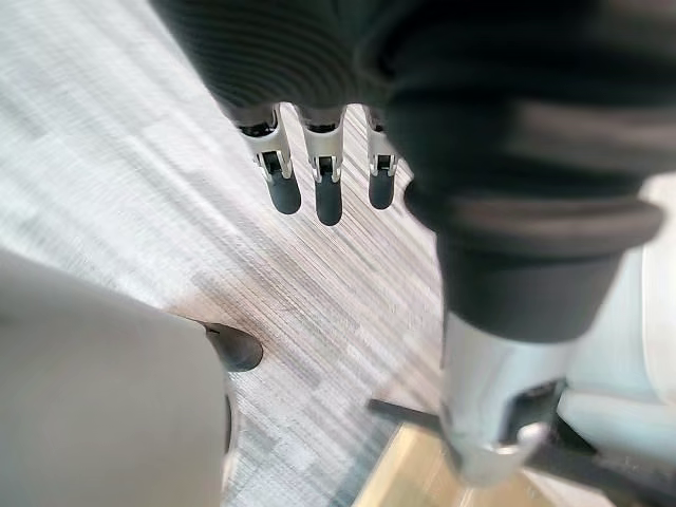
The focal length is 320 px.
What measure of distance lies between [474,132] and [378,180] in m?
0.101

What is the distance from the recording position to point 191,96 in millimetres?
592

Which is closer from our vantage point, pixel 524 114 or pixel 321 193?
pixel 524 114

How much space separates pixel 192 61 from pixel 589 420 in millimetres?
771

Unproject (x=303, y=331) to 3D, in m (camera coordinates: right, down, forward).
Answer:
(-0.078, 0.125, 0.584)

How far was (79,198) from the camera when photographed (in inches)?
19.04

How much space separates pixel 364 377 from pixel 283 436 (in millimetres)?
177

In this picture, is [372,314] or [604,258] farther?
[372,314]

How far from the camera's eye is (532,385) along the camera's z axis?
0.273 ft

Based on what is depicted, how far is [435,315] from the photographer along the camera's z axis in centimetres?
72.0

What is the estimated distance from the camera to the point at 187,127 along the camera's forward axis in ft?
1.891

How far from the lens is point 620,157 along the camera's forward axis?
0.162ft

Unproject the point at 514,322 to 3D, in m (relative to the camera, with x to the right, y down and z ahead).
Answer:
(0.033, 0.012, 0.063)

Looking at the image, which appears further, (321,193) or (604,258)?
(321,193)

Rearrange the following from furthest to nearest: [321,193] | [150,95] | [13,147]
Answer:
[150,95]
[13,147]
[321,193]

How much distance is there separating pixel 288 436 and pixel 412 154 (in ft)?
1.893

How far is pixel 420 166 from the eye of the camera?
0.060 meters

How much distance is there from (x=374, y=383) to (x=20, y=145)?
2.280 ft

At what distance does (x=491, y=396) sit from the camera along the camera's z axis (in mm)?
89

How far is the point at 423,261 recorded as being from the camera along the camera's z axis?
0.740m

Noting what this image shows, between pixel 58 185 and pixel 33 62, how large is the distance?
0.214 m

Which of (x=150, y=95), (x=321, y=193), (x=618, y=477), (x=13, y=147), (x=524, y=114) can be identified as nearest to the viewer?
(x=524, y=114)

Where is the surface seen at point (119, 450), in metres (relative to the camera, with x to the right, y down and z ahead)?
(-0.108, 0.090, 0.152)
